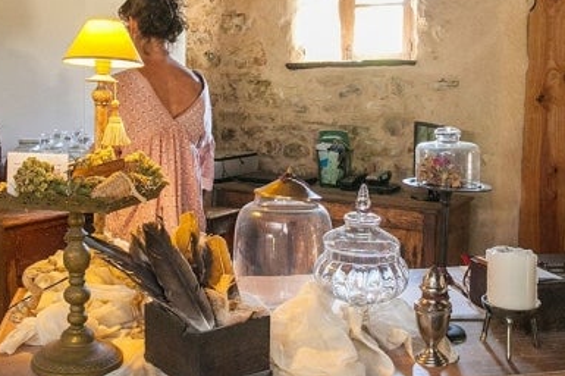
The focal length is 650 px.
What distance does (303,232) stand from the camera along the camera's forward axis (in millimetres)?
2256

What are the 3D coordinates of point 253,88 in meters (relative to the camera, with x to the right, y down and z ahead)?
(-0.22, -0.75, 4.84)

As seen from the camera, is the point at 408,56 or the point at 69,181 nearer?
the point at 69,181

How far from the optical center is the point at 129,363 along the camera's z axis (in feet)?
5.19

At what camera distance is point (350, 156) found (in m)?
4.43

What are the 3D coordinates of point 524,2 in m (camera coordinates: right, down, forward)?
(1.39, -1.08, 3.80)

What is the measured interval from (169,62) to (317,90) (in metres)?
1.81

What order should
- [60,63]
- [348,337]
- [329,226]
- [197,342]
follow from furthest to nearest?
1. [60,63]
2. [329,226]
3. [348,337]
4. [197,342]

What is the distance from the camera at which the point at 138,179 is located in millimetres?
1611

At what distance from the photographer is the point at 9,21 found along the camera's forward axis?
3180 mm

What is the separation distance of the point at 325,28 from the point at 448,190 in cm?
304

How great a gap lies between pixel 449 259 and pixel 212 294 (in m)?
2.48

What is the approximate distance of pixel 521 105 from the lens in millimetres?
3902

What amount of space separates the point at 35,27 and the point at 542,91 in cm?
286

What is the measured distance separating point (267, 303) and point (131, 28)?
1608 mm

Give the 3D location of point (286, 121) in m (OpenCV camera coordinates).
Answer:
(0.03, -0.49, 4.75)

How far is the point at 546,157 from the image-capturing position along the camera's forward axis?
12.7 ft

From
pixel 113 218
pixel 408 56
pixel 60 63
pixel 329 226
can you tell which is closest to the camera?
pixel 329 226

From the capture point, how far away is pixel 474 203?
4.06m

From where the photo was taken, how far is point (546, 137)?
384 centimetres

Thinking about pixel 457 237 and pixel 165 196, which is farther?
pixel 457 237

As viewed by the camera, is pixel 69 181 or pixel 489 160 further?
pixel 489 160

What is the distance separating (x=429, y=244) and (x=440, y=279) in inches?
75.7
